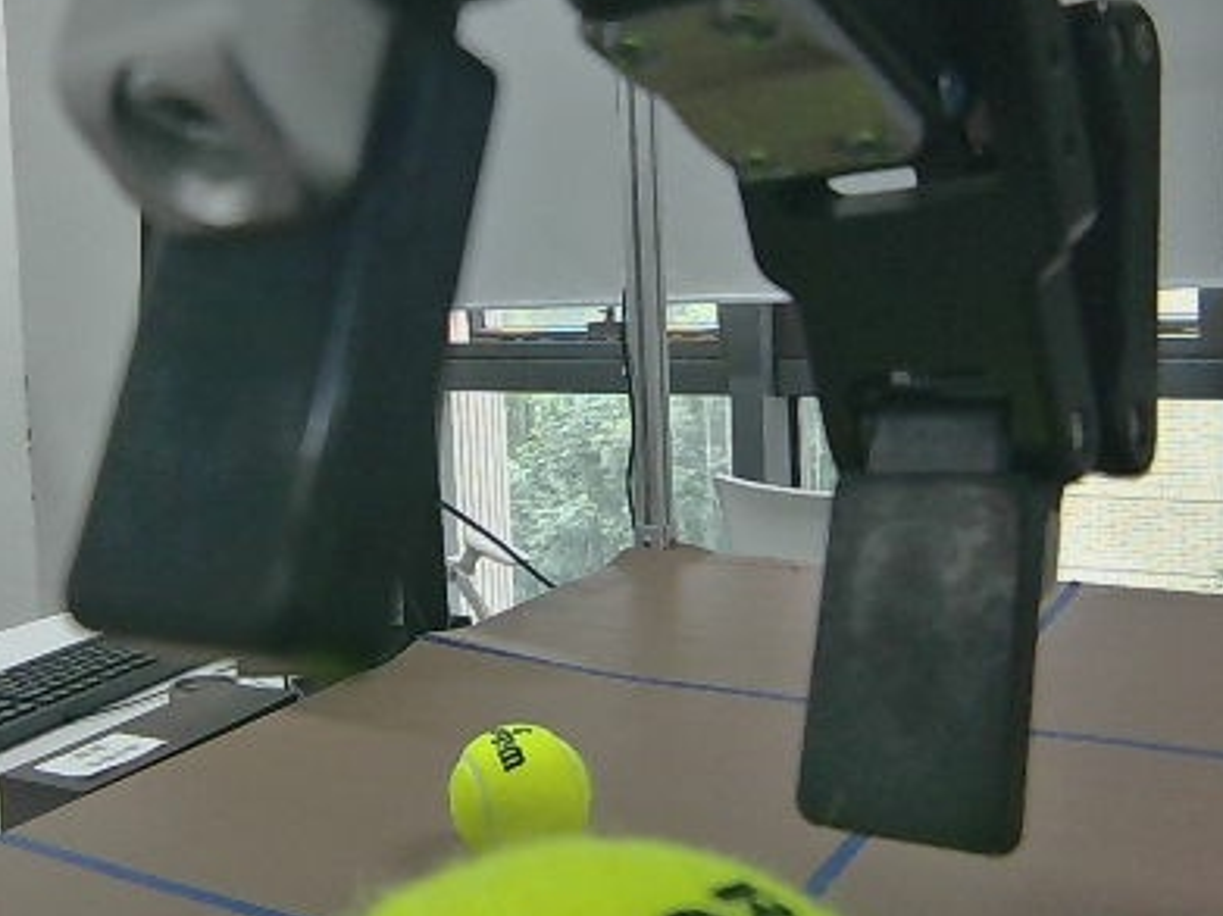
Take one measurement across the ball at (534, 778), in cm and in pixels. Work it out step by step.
True size ≈ 6.7 cm
Edges: (447, 796), (585, 769)
Size in the image = √((585 - 447)² + (796 - 769)²) = 141 px
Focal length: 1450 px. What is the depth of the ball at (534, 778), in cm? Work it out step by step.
Distance = focal length · true size / size in the image = 1450 · 6.7 / 141 = 68.9 cm
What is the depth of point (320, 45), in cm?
10.8
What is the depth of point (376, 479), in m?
0.117
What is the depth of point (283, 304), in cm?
11.5
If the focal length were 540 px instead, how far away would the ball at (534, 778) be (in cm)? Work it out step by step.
Distance = focal length · true size / size in the image = 540 · 6.7 / 141 = 25.7 cm
